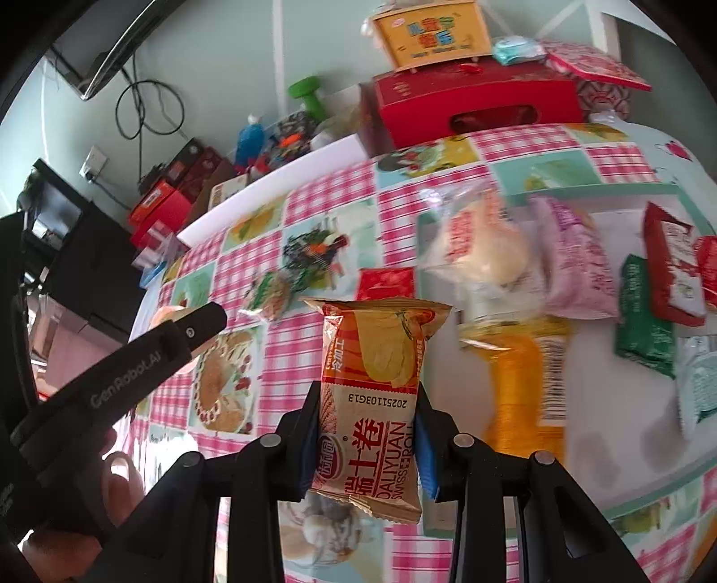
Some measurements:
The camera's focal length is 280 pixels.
(1) Which of point x=353, y=541 and point x=259, y=389 is at the front, depth-wise? Return JSON.
Solution: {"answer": "point x=353, y=541"}
(2) Taking point x=417, y=366 as the reference, how far behind it is the pink packet at x=578, y=265 in depth? (in millimeters) Return JSON.
Solution: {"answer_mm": 24}
(3) Depth estimate for the green dumbbell, please. (in millimeters) Return JSON.
Solution: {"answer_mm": 416}
(4) What's farther from the viewpoint: point x=419, y=459 or point x=554, y=250? Return JSON.
Solution: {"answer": "point x=554, y=250"}
